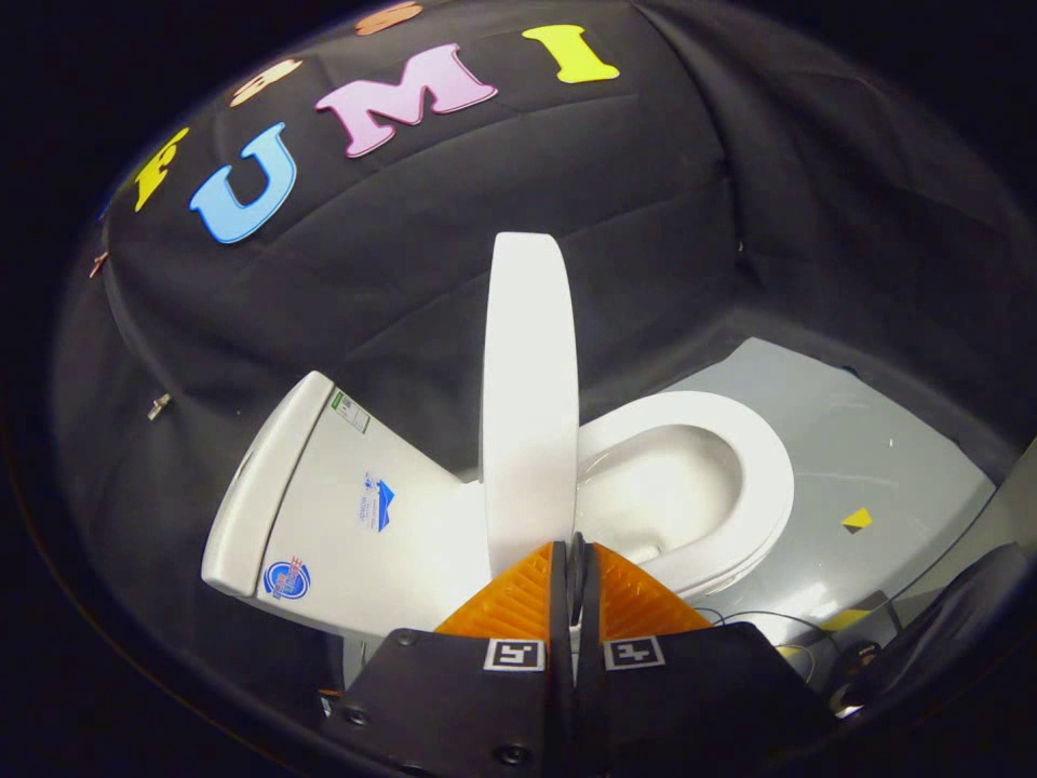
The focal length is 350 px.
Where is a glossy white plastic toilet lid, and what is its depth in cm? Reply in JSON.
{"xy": [528, 399], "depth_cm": 12.7}
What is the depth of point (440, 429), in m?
0.984
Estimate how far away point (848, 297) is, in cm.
69.0
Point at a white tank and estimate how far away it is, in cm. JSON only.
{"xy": [324, 509], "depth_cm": 27.3}
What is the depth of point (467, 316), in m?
0.786
